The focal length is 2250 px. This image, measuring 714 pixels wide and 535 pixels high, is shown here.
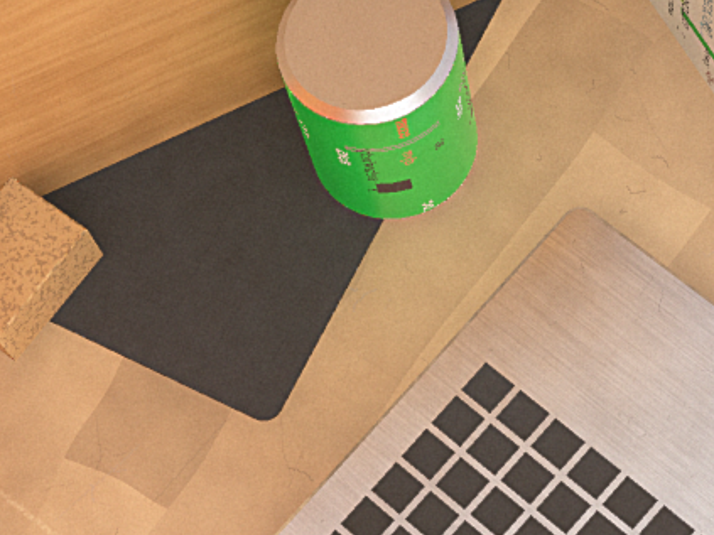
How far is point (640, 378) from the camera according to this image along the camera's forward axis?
942 mm

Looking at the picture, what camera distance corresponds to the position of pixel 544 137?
39.32 inches

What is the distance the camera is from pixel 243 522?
0.95m

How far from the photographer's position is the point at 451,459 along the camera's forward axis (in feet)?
3.08

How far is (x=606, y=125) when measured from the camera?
99.7 centimetres

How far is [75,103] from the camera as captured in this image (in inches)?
37.66

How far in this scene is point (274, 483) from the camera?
95.8cm

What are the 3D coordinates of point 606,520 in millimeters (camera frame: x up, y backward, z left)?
(-103, -921, -101)

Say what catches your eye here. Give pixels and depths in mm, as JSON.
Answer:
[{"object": "can", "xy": [378, 86], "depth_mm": 893}, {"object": "box", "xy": [14, 269], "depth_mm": 971}]

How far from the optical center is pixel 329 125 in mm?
902
